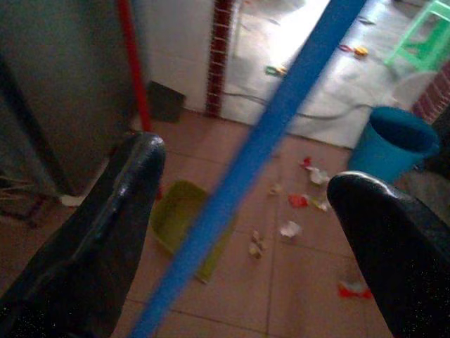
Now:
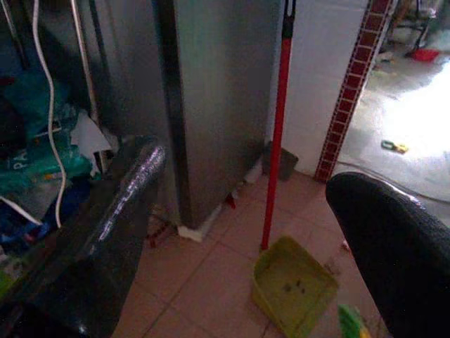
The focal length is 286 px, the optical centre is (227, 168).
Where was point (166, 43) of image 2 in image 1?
out of view
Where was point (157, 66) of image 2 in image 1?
out of view
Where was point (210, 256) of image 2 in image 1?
hidden
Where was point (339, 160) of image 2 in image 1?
[226, 91]
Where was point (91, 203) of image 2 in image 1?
on the gripper
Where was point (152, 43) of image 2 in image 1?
out of view
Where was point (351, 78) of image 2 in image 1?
out of view
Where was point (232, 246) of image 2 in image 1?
hidden
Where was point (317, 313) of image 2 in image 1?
[221, 245]
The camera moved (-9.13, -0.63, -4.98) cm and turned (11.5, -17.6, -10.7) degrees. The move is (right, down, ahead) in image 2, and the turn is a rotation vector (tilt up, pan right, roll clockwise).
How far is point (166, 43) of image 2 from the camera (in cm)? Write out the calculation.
Match in image 1: out of view, so can't triangulate
Estimated depth ≈ 63.7 cm
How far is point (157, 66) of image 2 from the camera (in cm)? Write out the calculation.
Match in image 1: out of view, so can't triangulate
Estimated depth ≈ 68.4 cm
